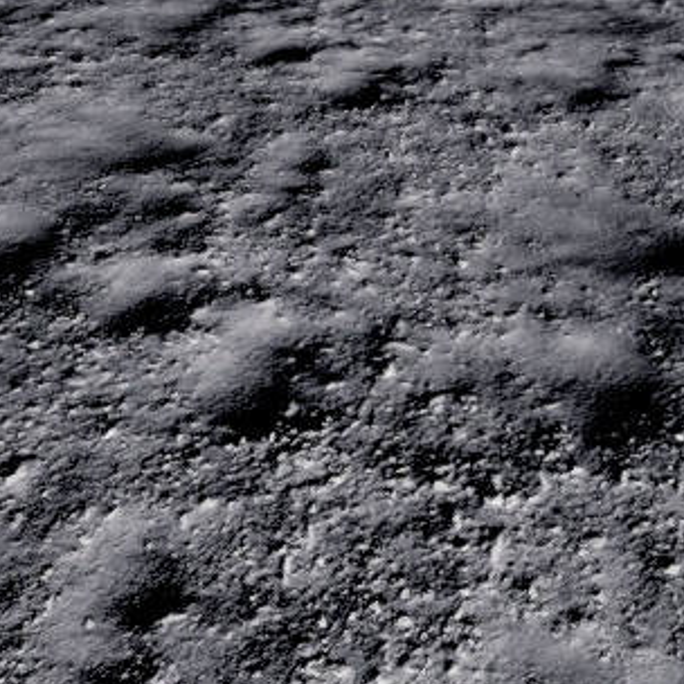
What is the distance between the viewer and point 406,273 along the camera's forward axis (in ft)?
17.8

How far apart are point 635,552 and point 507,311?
74.1 inches

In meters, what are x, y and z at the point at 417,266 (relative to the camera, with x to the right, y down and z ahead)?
(0.48, -0.50, 5.51)

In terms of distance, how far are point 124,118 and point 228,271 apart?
231 centimetres

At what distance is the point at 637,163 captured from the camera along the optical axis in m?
7.03

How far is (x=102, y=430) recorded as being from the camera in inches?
153

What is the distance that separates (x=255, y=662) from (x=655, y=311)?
3795 millimetres

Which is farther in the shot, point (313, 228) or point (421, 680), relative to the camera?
point (313, 228)

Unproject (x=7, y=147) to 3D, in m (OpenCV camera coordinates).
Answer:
(-2.81, -1.62, 5.88)

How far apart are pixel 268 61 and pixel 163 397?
464cm

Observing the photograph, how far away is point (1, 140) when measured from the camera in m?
5.95

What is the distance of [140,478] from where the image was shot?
3.71 m

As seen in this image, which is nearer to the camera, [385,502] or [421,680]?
[421,680]

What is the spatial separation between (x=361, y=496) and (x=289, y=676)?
1103 millimetres

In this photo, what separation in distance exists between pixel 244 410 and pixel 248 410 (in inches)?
1.1

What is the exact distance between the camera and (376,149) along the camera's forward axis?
21.8ft

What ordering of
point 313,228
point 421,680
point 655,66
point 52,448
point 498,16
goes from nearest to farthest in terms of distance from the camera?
point 421,680 → point 52,448 → point 313,228 → point 655,66 → point 498,16

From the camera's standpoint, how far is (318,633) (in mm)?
3270

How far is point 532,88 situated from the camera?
786cm

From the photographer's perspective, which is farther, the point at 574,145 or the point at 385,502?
the point at 574,145

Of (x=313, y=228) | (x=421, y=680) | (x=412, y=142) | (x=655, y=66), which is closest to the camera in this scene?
(x=421, y=680)

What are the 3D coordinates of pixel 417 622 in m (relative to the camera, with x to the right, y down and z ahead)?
(0.35, 1.35, 3.42)

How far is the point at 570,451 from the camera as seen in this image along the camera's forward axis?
4.42 metres
